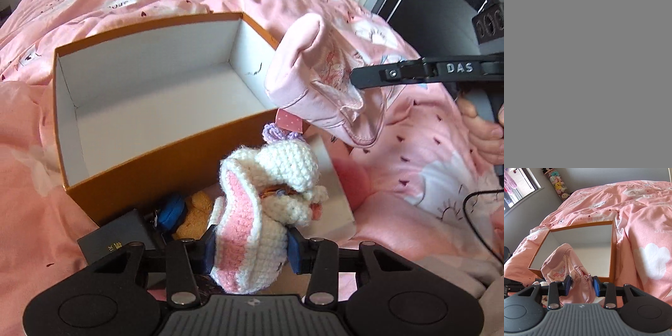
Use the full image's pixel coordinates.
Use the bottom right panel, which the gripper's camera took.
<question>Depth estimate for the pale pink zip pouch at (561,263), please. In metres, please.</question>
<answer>0.154 m.</answer>
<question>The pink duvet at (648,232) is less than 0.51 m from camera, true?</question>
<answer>Yep.</answer>
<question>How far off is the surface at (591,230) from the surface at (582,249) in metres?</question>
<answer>0.106 m.</answer>
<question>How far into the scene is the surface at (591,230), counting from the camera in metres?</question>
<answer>0.387 m.</answer>
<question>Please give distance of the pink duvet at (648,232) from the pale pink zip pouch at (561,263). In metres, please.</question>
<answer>0.250 m.</answer>
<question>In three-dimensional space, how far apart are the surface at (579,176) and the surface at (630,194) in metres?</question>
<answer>1.694 m.</answer>
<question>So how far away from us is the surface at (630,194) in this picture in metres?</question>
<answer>0.605 m.</answer>
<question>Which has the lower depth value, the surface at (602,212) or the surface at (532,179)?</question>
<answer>The surface at (602,212).</answer>
